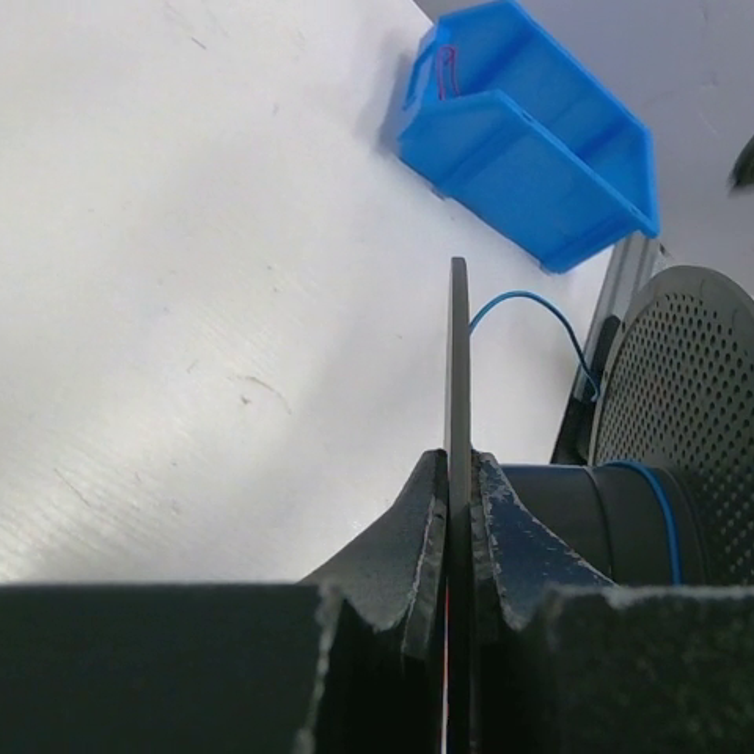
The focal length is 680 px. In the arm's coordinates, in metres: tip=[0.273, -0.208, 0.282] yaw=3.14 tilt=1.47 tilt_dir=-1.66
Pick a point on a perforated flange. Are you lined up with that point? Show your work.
Perforated flange: at (707, 415)
Where the gripper would land if lowered vertically: (109, 648)
Offset right in the image ≈ 0.067 m
Offset up in the image ≈ 0.029 m
Image right, in the arm's axes = (cos(yaw), sin(yaw)) = (cos(3.14), sin(3.14)) = (-1.000, 0.002)
Image up, in the arm's axes = (-sin(yaw), cos(yaw)) = (-0.002, -1.000)
Move = offset right × image right + offset up × image up = 0.067 × (-1.000, 0.002) + 0.029 × (-0.002, -1.000) = (-0.067, -0.029) m
New position = tip + move = (0.273, -0.208) + (-0.067, -0.029) = (0.206, -0.237) m
Distance to move = √((-0.067)² + (-0.029)²) = 0.073 m
Lined up (within 0.02 m)? 0.073 ≥ 0.02, so no
